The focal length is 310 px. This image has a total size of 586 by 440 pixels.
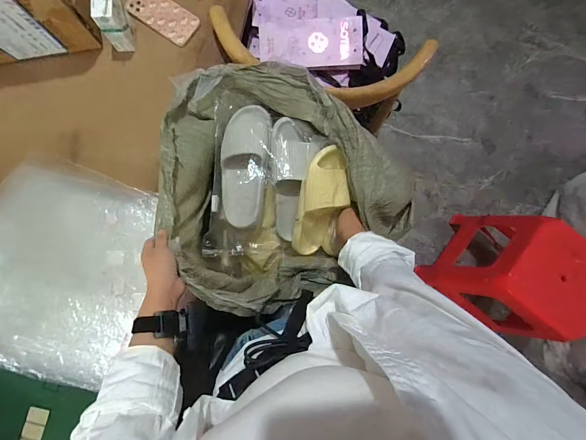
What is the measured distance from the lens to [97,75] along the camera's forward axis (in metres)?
0.695

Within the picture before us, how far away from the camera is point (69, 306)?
1.988 ft

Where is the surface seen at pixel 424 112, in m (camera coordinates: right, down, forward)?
(0.566, -0.462, 1.331)

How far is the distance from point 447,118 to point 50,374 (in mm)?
1528

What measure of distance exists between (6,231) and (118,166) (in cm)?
24.2

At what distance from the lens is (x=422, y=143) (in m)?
1.333

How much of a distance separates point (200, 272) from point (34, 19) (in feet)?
1.881

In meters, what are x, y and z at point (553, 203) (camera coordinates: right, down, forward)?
(1.070, -0.069, 1.270)

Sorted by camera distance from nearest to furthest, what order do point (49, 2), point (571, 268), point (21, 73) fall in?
point (49, 2), point (21, 73), point (571, 268)

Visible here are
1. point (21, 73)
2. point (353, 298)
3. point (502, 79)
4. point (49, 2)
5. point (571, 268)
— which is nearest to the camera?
point (353, 298)

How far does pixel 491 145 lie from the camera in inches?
52.83

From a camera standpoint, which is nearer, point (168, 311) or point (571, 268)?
point (168, 311)

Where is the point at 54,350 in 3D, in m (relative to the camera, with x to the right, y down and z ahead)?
(-0.457, 0.249, 0.592)

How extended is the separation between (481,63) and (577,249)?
954mm

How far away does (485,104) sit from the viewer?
1366 millimetres

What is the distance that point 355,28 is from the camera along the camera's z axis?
765 mm

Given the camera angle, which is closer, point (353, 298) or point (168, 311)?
point (353, 298)

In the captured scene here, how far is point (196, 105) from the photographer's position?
65.4cm

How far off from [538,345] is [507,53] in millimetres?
1239

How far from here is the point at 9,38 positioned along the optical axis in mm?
600

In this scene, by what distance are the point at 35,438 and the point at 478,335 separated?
2.593 feet

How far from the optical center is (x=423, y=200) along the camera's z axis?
1.361m

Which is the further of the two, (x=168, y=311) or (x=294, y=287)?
(x=294, y=287)
